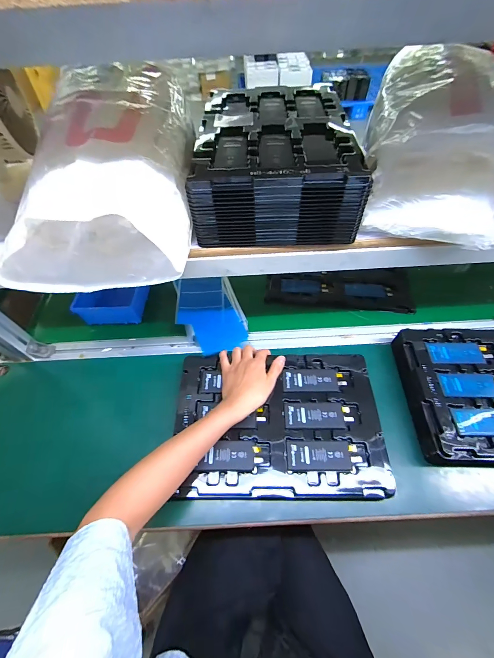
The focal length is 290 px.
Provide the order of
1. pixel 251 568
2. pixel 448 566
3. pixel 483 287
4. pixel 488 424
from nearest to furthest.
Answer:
pixel 488 424
pixel 251 568
pixel 483 287
pixel 448 566

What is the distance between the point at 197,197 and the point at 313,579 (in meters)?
0.655

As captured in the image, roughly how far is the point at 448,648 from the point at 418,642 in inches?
2.85

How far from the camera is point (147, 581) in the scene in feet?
2.860

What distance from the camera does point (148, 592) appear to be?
86.5cm

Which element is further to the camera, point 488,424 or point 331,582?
point 331,582

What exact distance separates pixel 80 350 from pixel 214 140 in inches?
18.91

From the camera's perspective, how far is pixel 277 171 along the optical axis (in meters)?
0.361

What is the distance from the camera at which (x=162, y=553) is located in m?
0.861

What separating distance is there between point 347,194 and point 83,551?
0.497 m

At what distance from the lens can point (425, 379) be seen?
1.576 ft

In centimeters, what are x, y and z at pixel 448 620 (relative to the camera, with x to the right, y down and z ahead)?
(53.8, 77.5, 75.8)

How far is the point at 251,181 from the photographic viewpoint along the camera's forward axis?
1.169 ft

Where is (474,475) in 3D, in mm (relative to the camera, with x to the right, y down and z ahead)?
(351, 226, 439)

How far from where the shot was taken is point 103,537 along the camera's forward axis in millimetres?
311

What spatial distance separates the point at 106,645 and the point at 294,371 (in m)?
0.393

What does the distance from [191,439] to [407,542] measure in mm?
845

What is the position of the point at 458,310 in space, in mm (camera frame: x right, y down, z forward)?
(482, -42, 647)

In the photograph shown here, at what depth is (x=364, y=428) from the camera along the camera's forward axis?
0.458 metres

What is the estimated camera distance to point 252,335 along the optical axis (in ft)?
2.029

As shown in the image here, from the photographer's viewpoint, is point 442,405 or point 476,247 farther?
point 442,405

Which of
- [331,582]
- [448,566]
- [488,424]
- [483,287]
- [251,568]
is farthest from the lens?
[448,566]

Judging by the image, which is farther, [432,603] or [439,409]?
[432,603]
